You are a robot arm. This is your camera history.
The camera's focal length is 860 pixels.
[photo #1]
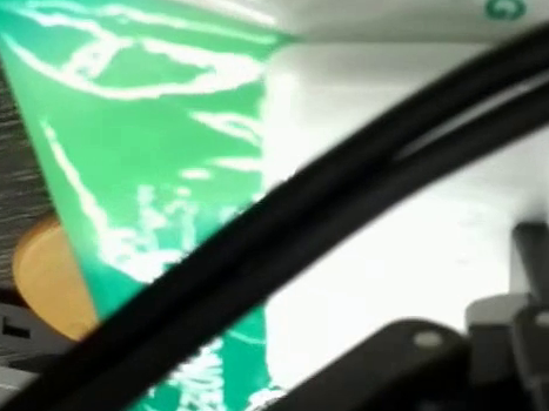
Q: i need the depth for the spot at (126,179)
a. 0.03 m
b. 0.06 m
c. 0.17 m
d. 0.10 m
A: c
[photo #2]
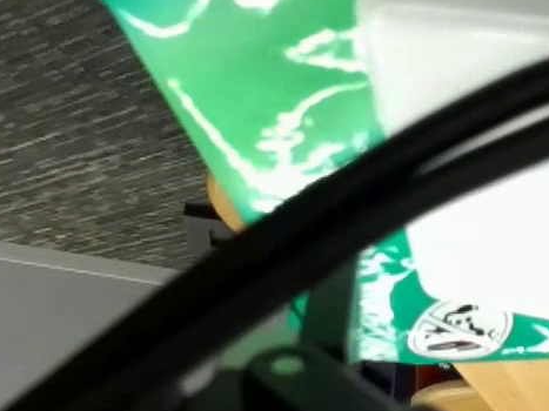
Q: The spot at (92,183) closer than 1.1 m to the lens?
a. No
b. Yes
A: a
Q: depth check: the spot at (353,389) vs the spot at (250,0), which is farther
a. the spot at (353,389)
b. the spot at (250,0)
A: b
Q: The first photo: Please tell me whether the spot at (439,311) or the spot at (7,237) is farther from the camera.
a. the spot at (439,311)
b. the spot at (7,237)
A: b
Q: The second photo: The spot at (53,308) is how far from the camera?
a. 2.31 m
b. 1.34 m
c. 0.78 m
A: a
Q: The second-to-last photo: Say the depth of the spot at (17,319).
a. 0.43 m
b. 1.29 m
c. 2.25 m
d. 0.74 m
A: c
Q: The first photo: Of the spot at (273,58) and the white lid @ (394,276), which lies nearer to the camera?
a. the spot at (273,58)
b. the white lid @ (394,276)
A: a
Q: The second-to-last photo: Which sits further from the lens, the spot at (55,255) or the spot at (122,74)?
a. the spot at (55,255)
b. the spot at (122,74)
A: a
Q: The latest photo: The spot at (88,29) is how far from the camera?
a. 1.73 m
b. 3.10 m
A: a
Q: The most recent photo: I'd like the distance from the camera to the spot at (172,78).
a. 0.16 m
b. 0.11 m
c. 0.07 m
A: a
